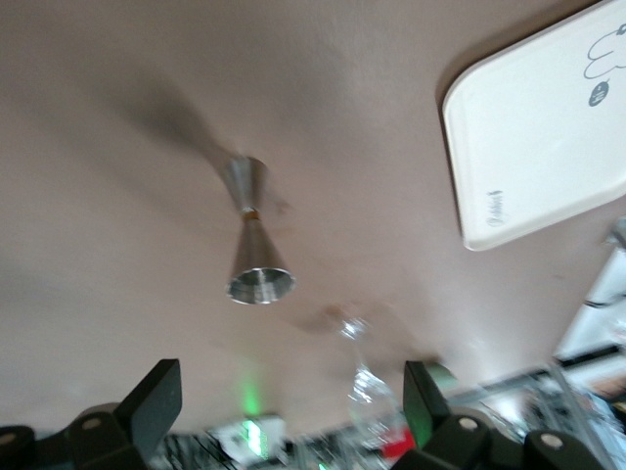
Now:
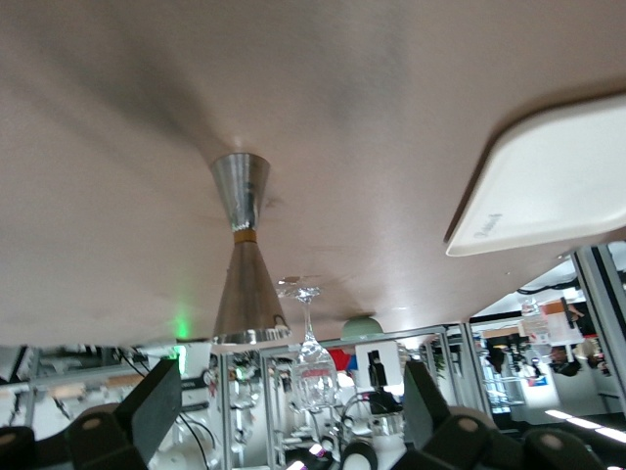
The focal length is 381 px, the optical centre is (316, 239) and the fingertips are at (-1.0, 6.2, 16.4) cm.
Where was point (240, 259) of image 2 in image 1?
[247, 230]
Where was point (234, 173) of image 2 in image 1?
[238, 175]
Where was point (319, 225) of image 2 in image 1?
[332, 231]
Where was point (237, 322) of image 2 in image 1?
[243, 264]
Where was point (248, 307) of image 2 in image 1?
[252, 254]
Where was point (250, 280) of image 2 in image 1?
[256, 240]
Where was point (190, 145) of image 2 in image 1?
[199, 155]
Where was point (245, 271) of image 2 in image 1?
[252, 236]
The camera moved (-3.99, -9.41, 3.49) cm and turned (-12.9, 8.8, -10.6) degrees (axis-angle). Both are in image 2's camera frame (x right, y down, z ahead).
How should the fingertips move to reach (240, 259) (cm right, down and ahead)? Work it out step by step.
Match in image 1: (247, 230)
Lens distortion: small
With the camera's turn undone = (247, 230) rotated by (12.9, -8.8, 10.6) degrees = (192, 121)
Parallax in y = 121 - 259 = -138 px
Pixels from centre = 121 - 239 = -118 px
Depth = (focal length * move down - pixels from centre * move ahead) / parallax = (381 * (-9.41) - (-118) * 3.49) / (-138) = (-3585.21 - (-411.82)) / (-138) = -3173.39 / (-138) = 23.0 cm
Right of the camera = (x - centre x) * depth / focal length = (240 - 316) * 23.0 / 381 = -4.6 cm
Down from the camera = (y - centre y) * depth / focal length = (259 - 239) * 23.0 / 381 = 1.2 cm
Offset = (right, down, depth) - fingertips = (-4.6, 1.2, 23.0) - (-1.0, 6.2, 16.4) = (-3.6, -5.0, 6.6) cm
Between the fingers? no
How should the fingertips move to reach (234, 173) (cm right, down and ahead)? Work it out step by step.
Match in image 1: (238, 175)
Lens distortion: small
With the camera's turn undone = (238, 175) rotated by (12.9, -8.8, 10.6) degrees = (190, 56)
Parallax in y = 56 - 173 = -117 px
Pixels from centre = 56 - 239 = -183 px
Depth = (focal length * move down - pixels from centre * move ahead) / parallax = (381 * (-9.41) - (-183) * 3.49) / (-117) = (-3585.21 - (-638.67)) / (-117) = -2946.54 / (-117) = 25.2 cm
Right of the camera = (x - centre x) * depth / focal length = (234 - 316) * 25.2 / 381 = -5.4 cm
Down from the camera = (y - centre y) * depth / focal length = (173 - 239) * 25.2 / 381 = -4.4 cm
Offset = (right, down, depth) - fingertips = (-5.4, -4.4, 25.2) - (-1.0, 6.2, 16.4) = (-4.4, -10.6, 8.8) cm
Between the fingers? no
